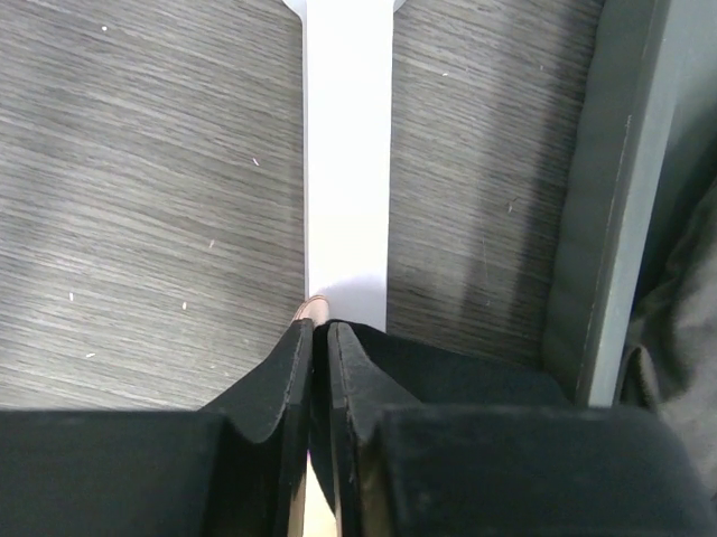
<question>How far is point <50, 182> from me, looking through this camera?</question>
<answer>17.2 cm</answer>
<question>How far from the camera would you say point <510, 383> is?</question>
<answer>18.7 cm</answer>
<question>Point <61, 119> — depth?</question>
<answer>16.9 cm</answer>
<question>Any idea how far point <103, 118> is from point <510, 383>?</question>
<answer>18.1 cm</answer>
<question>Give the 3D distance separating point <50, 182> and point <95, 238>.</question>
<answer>2.5 cm</answer>
